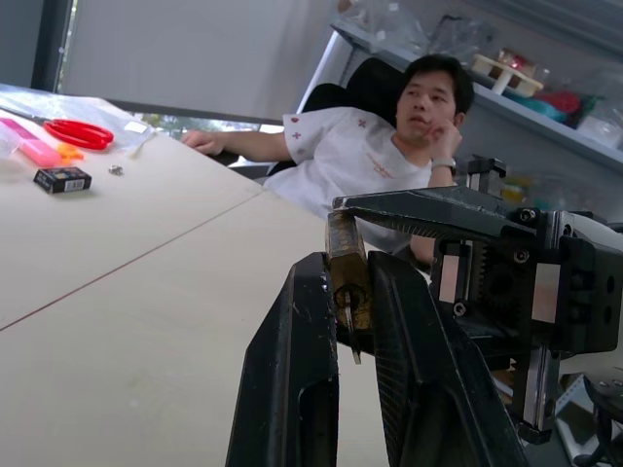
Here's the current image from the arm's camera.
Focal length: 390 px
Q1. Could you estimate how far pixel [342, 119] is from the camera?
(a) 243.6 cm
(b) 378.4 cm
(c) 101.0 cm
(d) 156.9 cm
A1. (c)

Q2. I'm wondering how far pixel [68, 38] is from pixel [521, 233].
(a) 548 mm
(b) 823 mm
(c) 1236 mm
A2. (b)

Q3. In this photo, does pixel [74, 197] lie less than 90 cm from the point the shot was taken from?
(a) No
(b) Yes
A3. (b)

